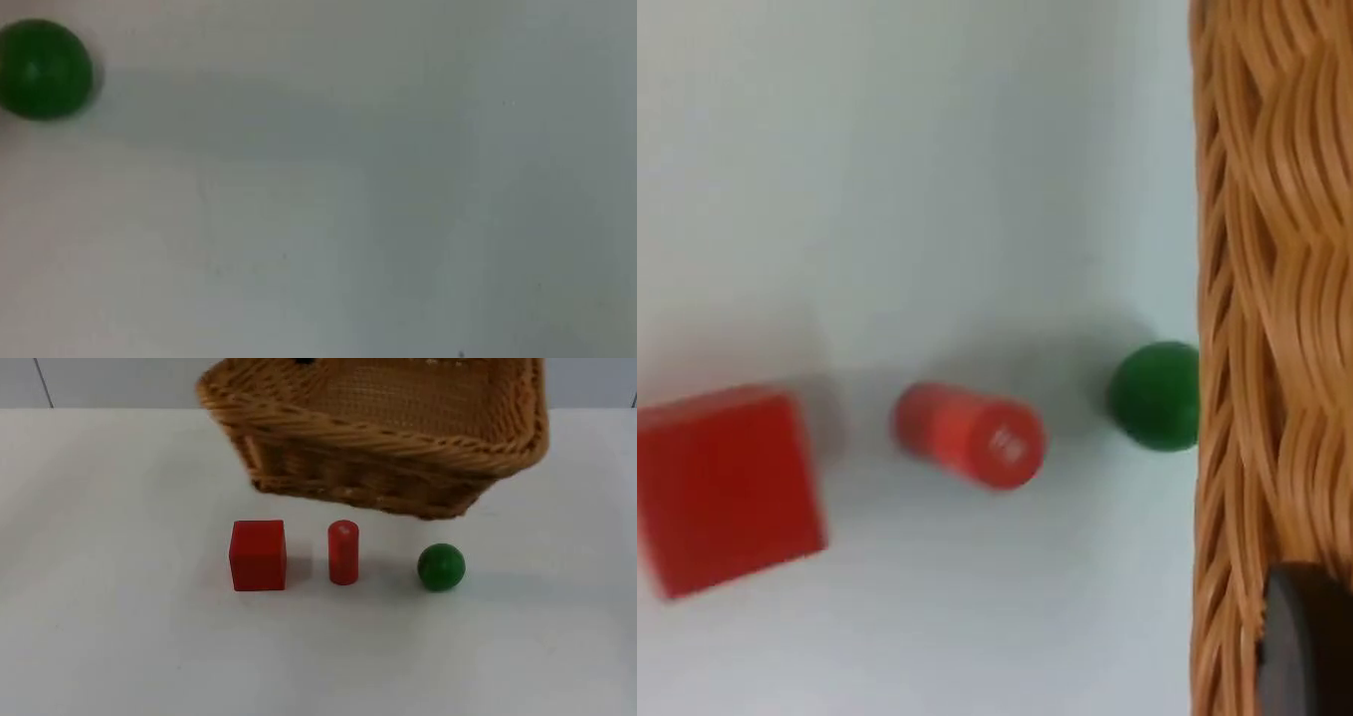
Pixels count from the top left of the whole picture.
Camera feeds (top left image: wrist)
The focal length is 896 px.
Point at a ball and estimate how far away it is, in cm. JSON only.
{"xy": [40, 68], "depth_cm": 39.0}
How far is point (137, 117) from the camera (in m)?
0.423
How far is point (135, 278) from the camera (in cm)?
40.0
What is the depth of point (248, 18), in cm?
43.9
